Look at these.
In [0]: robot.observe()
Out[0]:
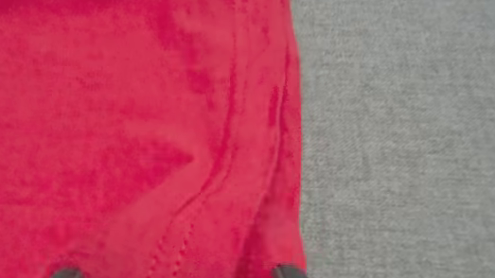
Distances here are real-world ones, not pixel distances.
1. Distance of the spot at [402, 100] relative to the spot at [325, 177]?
They're about 4 centimetres apart.
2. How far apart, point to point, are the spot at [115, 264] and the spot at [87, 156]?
Estimated: 4 centimetres.
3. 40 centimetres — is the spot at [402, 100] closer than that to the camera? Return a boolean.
True
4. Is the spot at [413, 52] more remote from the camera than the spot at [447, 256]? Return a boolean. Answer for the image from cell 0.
True
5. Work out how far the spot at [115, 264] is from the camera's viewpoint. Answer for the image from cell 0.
Around 11 centimetres.
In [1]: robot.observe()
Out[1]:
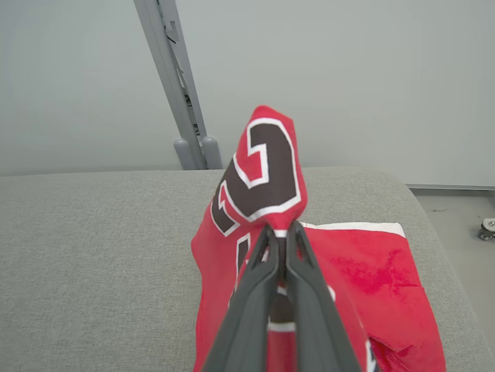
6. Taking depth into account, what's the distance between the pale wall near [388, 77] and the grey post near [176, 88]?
It comes to 46 centimetres.
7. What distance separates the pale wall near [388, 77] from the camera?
About 53 centimetres from the camera.
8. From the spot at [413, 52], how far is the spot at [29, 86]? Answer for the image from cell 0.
Just about 13 centimetres.
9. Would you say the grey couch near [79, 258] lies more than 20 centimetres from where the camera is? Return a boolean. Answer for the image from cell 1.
True
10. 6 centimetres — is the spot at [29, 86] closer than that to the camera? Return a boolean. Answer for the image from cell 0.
False
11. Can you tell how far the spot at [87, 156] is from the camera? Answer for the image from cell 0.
It's 13 centimetres away.
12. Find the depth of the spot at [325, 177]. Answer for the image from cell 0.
The spot at [325, 177] sits about 14 centimetres away.
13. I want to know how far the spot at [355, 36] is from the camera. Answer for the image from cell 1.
About 49 centimetres.
